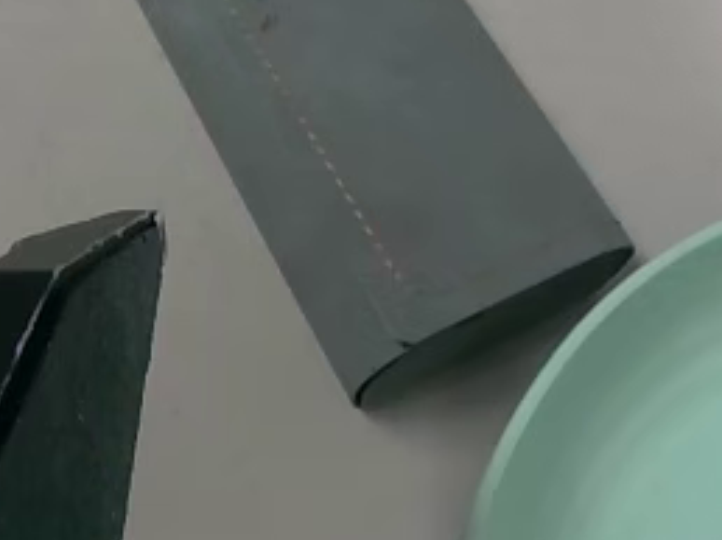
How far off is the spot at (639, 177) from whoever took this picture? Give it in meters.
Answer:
Its depth is about 0.243 m.
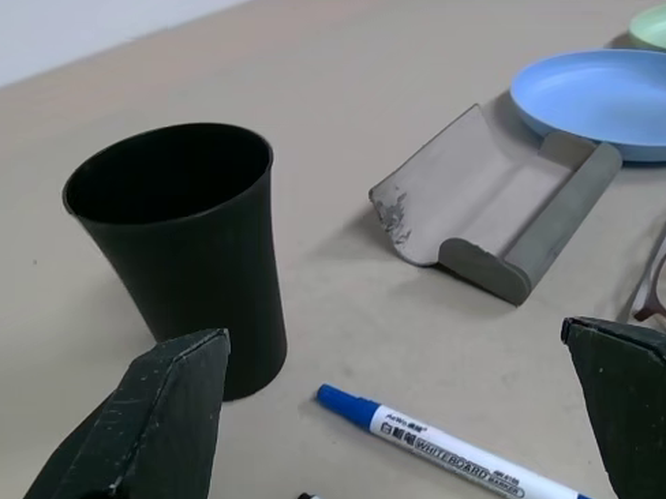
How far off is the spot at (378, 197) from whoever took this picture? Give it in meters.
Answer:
Its depth is about 0.325 m.
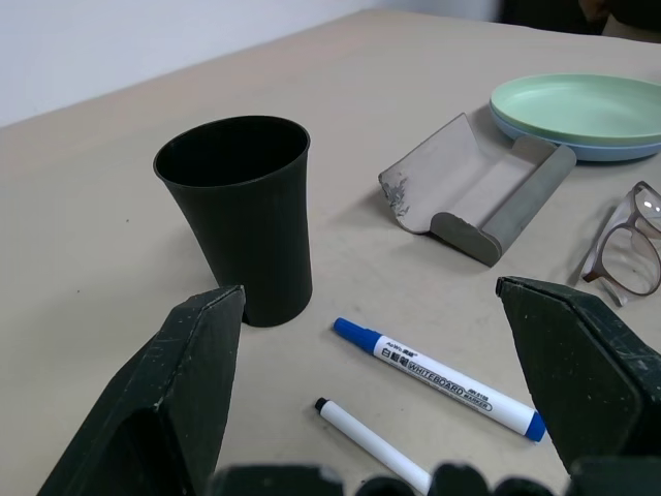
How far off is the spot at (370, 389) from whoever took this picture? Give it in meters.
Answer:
Its depth is about 0.228 m.
